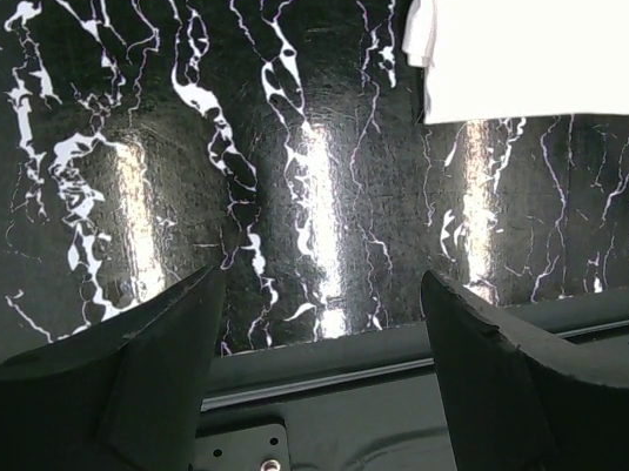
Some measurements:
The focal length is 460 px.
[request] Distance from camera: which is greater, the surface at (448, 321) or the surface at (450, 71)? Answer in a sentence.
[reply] The surface at (450, 71) is the farther one.
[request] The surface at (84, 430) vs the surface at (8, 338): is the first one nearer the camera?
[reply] Yes
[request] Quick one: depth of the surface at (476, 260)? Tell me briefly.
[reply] 345 millimeters from the camera.
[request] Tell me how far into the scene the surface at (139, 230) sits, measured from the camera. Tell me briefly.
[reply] 295 millimeters, roughly.
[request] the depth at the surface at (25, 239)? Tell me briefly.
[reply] Approximately 284 millimeters.
